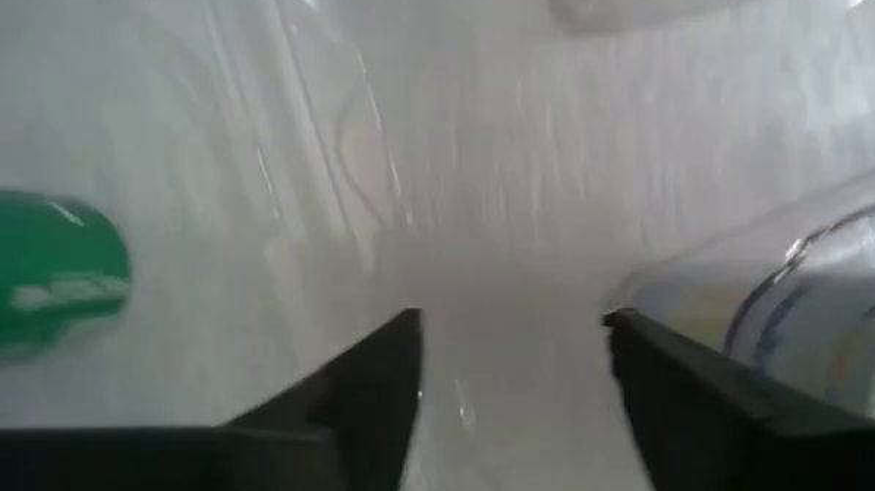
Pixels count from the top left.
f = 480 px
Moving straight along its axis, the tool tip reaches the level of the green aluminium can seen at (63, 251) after 5.9 cm.
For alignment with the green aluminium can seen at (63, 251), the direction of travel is left.
